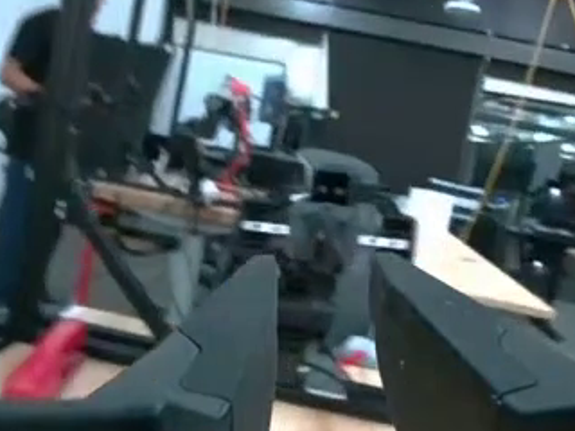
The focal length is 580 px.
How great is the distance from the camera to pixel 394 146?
431.6cm

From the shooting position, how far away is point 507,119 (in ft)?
15.04

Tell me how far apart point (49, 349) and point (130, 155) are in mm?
2273

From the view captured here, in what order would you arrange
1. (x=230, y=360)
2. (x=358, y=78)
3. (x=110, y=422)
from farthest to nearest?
(x=358, y=78) > (x=230, y=360) > (x=110, y=422)

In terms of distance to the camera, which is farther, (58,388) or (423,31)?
(423,31)

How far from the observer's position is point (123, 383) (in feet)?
0.21

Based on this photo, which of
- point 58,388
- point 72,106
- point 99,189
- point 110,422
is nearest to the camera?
point 110,422

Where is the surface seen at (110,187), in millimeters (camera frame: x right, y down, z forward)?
(-667, -106, 2206)

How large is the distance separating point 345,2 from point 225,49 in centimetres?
101.7

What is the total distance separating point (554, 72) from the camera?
4.53 meters

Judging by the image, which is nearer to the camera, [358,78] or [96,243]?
[96,243]

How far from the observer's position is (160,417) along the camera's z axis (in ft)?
0.12

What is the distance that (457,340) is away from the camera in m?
0.07

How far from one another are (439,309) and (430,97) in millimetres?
4395

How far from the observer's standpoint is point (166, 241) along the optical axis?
2303mm

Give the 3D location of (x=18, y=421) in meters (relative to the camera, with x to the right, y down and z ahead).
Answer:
(-0.016, 0.012, 0.036)

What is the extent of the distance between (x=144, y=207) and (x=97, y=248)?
4.814ft

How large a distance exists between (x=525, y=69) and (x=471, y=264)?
2662mm

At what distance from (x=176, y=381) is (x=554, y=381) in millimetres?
40

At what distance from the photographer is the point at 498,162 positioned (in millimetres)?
4600

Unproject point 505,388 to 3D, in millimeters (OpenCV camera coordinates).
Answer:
(23, 18, 63)

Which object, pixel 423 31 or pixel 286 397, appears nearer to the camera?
pixel 286 397

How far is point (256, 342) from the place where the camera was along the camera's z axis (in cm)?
7.3
